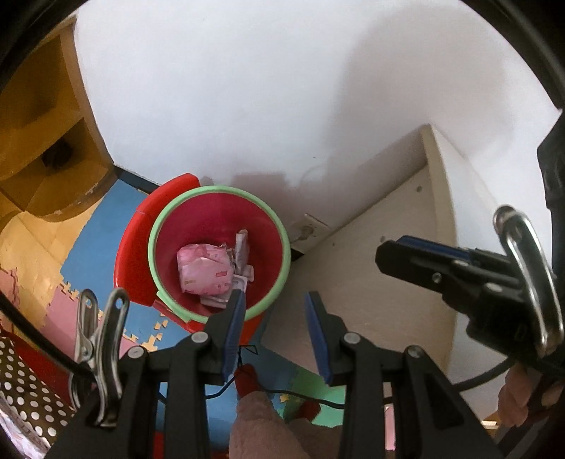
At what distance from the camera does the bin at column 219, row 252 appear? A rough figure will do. Approximately 47 centimetres.
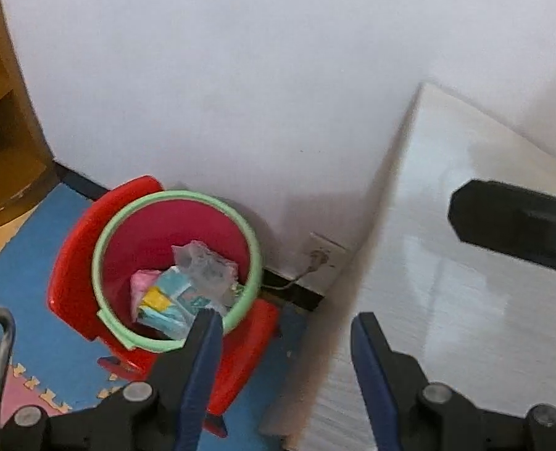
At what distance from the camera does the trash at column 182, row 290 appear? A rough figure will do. Approximately 61 centimetres.
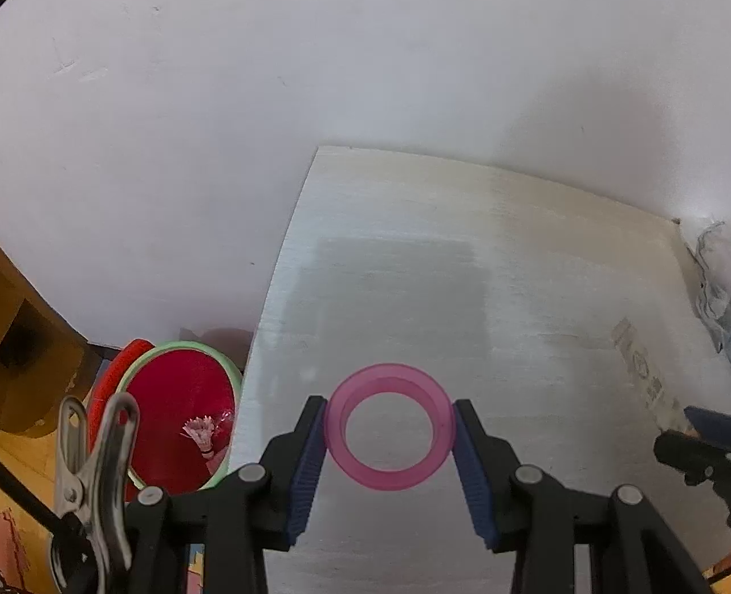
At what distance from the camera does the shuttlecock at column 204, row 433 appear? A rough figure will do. Approximately 57 centimetres.
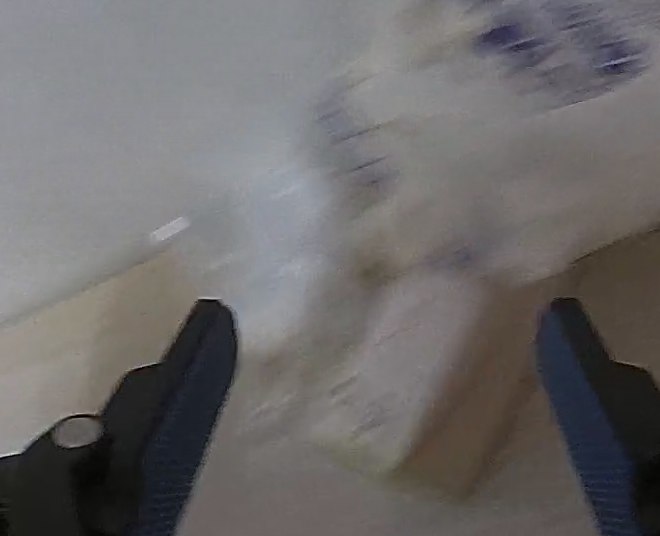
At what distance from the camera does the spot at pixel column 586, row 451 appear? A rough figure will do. Approximately 9 centimetres.
